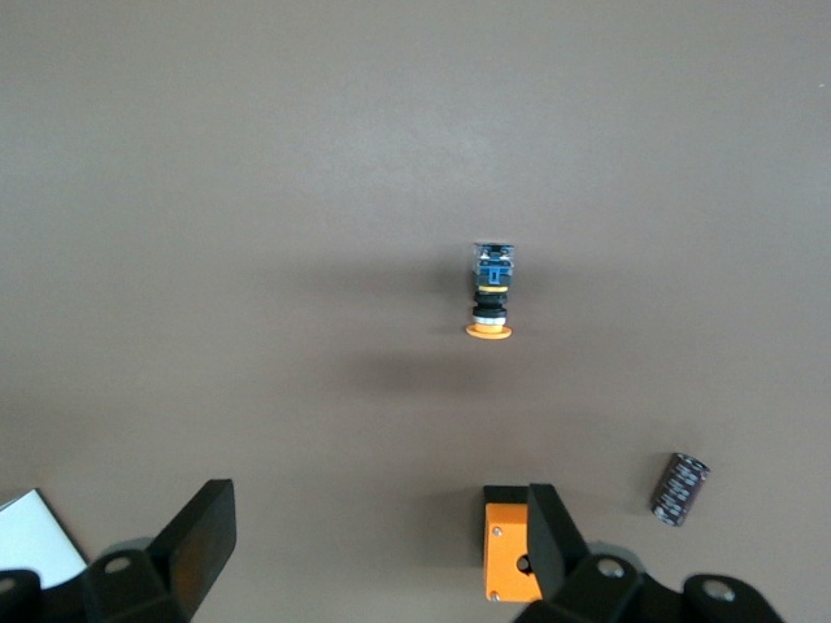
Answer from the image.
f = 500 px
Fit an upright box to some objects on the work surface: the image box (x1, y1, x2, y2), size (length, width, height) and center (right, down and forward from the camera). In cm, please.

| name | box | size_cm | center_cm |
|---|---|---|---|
| black cylindrical capacitor | [652, 453, 710, 527] | [6.4, 2.3, 3.0] | [24.5, 16.5, 46.7] |

